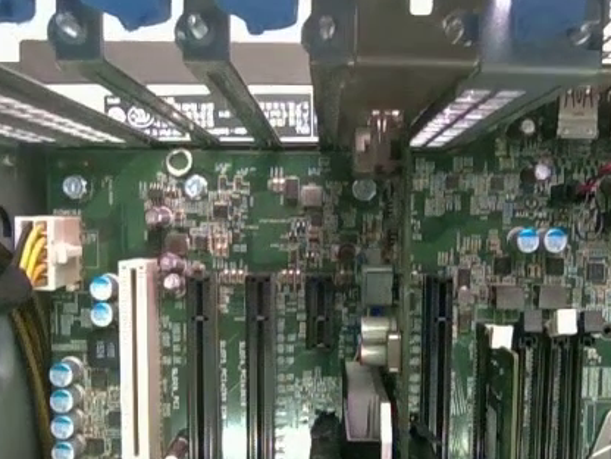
the point at (x=595, y=258) z-depth = 0.20 meters
the point at (x=300, y=168) depth (from camera) = 0.20 meters
camera-to-point at (x=282, y=433) distance = 0.20 meters
measured distance the point at (x=315, y=149) to the point at (x=262, y=439) = 0.10 meters
depth at the point at (x=262, y=439) = 0.20 meters
